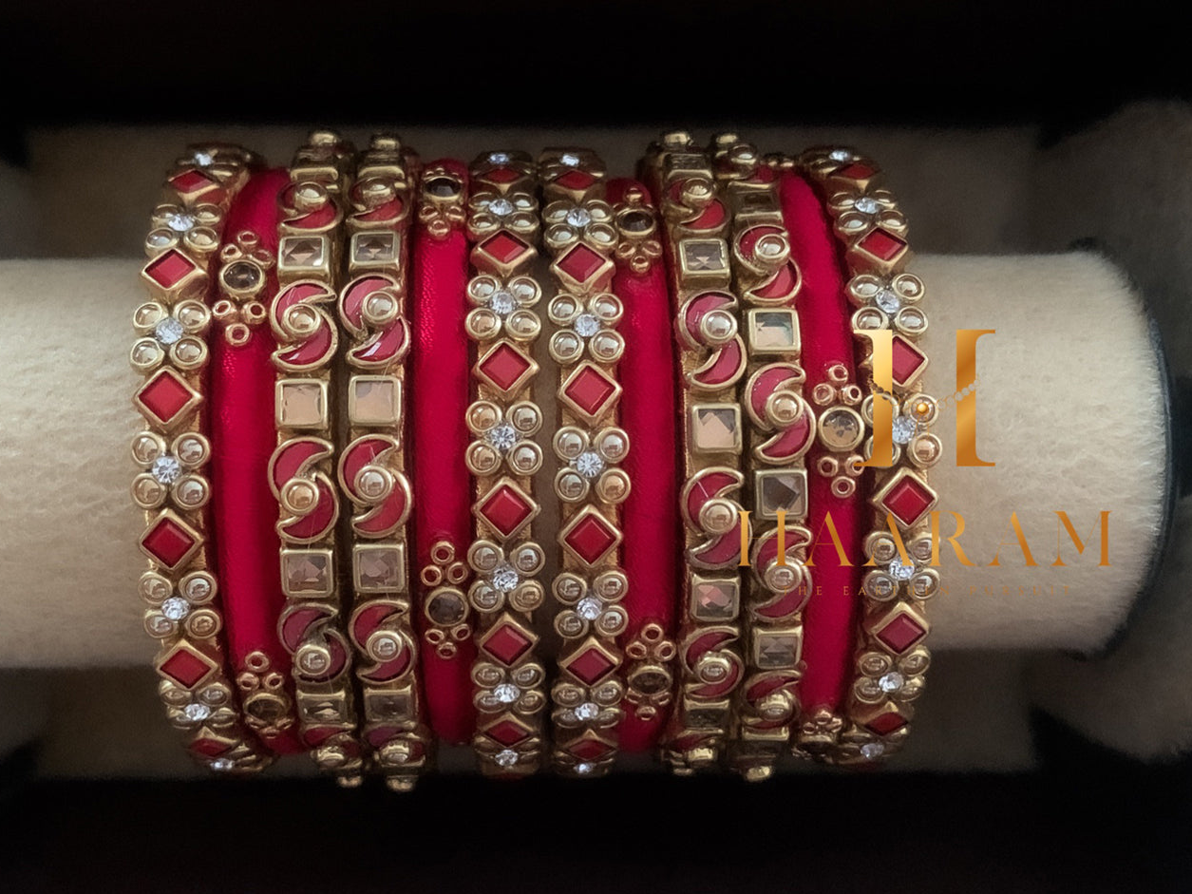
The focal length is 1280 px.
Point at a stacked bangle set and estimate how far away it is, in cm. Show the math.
Location: (533, 456)
Opposite edges: (136, 445), (924, 474)
Size in the image = sqrt((924 - 136)^2 + (474 - 445)^2) = 789 px
Actual size: about 8.4 cm
Distance = focal length * actual size / size in the image = 1280 * 8.4 / 789 = 13.6 cm
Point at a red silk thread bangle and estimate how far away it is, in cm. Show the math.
Location: (244, 476)
Opposite edges: (244, 187), (275, 751)
Size in the image = sqrt((275 - 244)^2 + (751 - 187)^2) = 565 px
Actual size: about 6.0 cm
Distance = focal length * actual size / size in the image = 1280 * 6.0 / 565 = 13.6 cm
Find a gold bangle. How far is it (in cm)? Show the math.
Location: (383, 459)
Opposite edges: (373, 139), (396, 789)
Size in the image = sqrt((396 - 373)^2 + (789 - 139)^2) = 650 px
Actual size: about 6.8 cm
Distance = focal length * actual size / size in the image = 1280 * 6.8 / 650 = 13.4 cm
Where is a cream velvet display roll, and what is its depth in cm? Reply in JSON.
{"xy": [71, 524], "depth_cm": 14.2}
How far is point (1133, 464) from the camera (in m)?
0.142
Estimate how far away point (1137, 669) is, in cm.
15.8
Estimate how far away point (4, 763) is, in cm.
17.8
